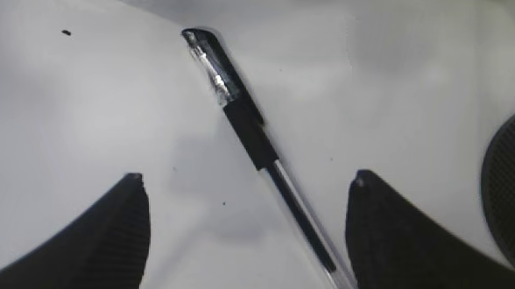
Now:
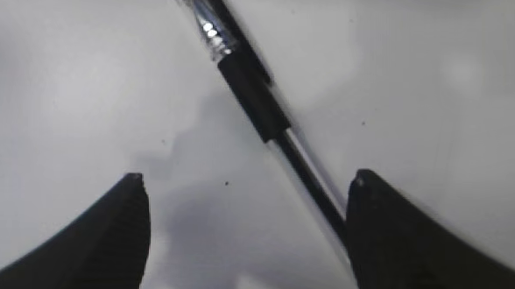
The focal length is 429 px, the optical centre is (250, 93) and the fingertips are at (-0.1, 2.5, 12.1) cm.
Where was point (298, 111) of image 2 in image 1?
[285, 148]
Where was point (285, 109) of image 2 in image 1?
[274, 145]
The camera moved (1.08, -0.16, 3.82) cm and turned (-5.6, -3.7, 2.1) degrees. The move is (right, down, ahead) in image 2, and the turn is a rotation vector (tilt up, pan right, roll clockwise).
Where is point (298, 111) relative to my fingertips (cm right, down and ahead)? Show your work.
Match in image 1: (285, 148)
Lens distortion: small
Corrected for the turn = (285, 148) rotated by (5.6, 3.7, -2.1) degrees = (314, 104)
Disparity in x = 314 - 298 = 16 px
Pixels from centre = 314 - 250 = 64 px
Depth = (focal length × move right - pixels from centre × move ahead) / disparity = (429 × 1.08 - 64 × 3.82) / 16 = (463.32 - 244.48) / 16 = 218.84 / 16 = 13.7 cm
Right of the camera = (x - centre x) × depth / focal length = (298 - 250) × 13.7 / 429 = 1.5 cm
Down from the camera = (y - centre y) × depth / focal length = (111 - 93) × 13.7 / 429 = 0.6 cm
Offset = (right, down, depth) - fingertips = (1.5, 0.6, 13.7) - (-0.1, 2.5, 12.1) = (1.6, -1.9, 1.6) cm
If I closed now, would that point be between the fingertips? no
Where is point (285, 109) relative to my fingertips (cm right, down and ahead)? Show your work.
Match in image 1: (274, 145)
Lens distortion: small
Corrected for the turn = (274, 145) rotated by (5.6, 3.7, -2.1) degrees = (303, 102)
Disparity in x = 303 - 285 = 18 px
Pixels from centre = 303 - 250 = 53 px
Depth = (focal length × move right - pixels from centre × move ahead) / disparity = (429 × 1.08 - 53 × 3.82) / 18 = (463.32 - 202.46) / 18 = 260.86 / 18 = 14.5 cm
Right of the camera = (x - centre x) × depth / focal length = (285 - 250) × 14.5 / 429 = 1.2 cm
Down from the camera = (y - centre y) × depth / focal length = (109 - 93) × 14.5 / 429 = 0.5 cm
Offset = (right, down, depth) - fingertips = (1.2, 0.5, 14.5) - (-0.1, 2.5, 12.1) = (1.3, -2.0, 2.4) cm
If I closed now, would that point be between the fingertips? no
